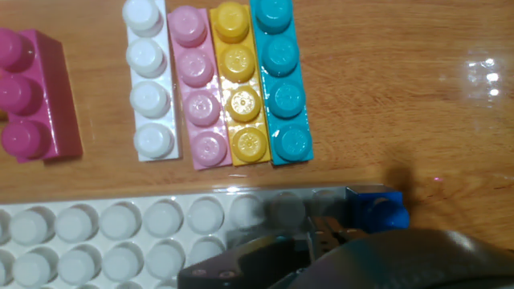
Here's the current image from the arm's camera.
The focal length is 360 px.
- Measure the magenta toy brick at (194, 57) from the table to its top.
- It stands 3.7 centimeters high.
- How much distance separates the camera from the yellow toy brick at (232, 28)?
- It's 27.2 centimeters away.
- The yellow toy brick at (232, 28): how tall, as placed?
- It's 3.8 centimeters tall.
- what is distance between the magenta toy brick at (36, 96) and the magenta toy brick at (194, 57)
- It's about 11.4 centimeters.
